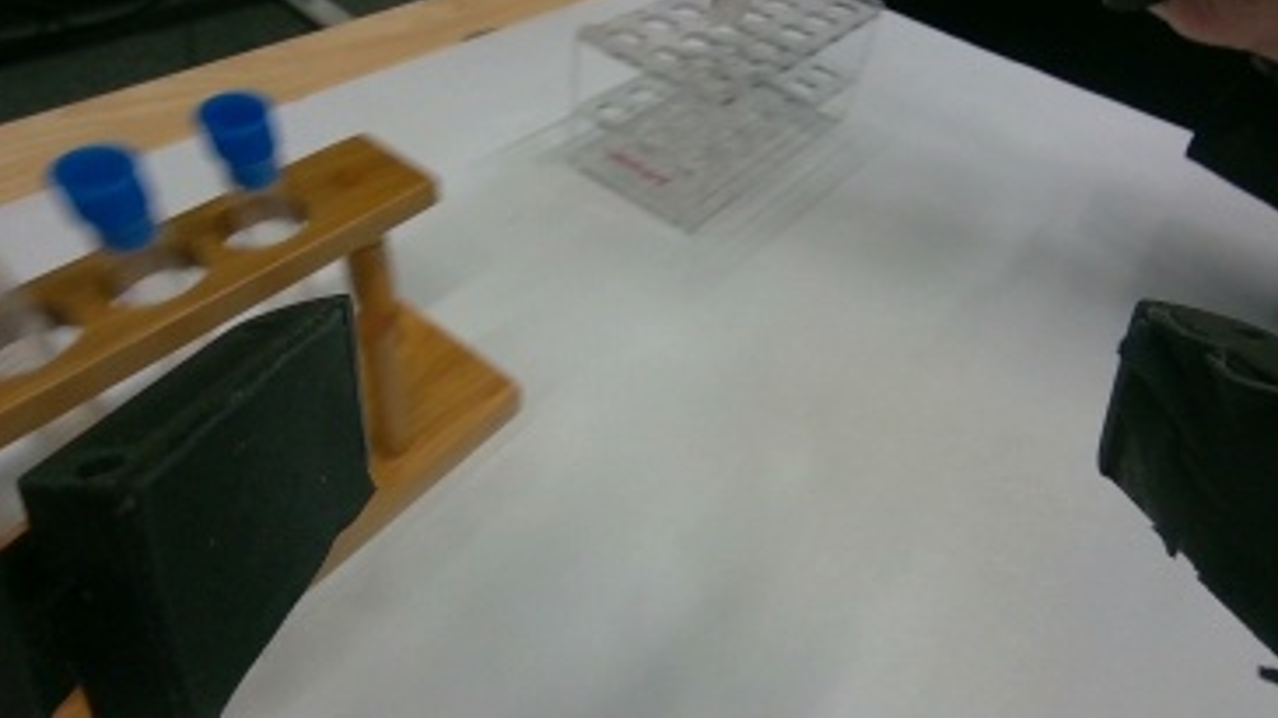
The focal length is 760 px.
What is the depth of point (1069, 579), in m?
0.253
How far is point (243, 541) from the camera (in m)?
0.069
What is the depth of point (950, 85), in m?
0.507
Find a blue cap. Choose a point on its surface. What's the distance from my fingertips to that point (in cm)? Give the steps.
Where the fingertips would meet: pixel (726, 349), depth ≈ 11.4 cm
Blue cap: pixel (96, 180), depth ≈ 15.4 cm
Forward = object depth − fingertip depth = 15.4 − 11.4 = 4.0 cm
Right of the fingertips ≈ -12.5 cm
Down from the fingertips ≈ -3.2 cm
Straight-line distance = √(forward² + right² + down²) = √(4.0² + (-12.5)² + (-3.2)²) = 13.5 cm
